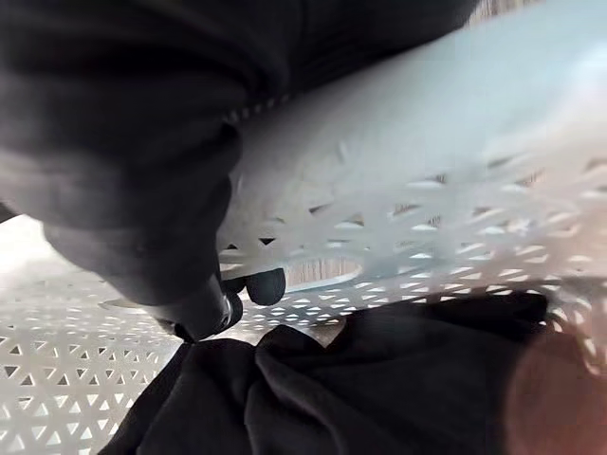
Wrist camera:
Depth reading at the point at [490, 375], in centimeters?
11 centimeters
What distance is the point at [337, 52] from the camera at, in centimeters?
5 centimeters
Judging from the image, how far is the point at [337, 52] from the point at [595, 368], in centimeters?
14 centimeters
What's the camera's distance to the point at [497, 402], in centimeters?
10 centimeters
How far does the camera sit from the point at [511, 353], in centimeters?
11 centimeters
How far do you reckon the point at [185, 403] is from the point at [490, 375], in centimeters?
12 centimeters
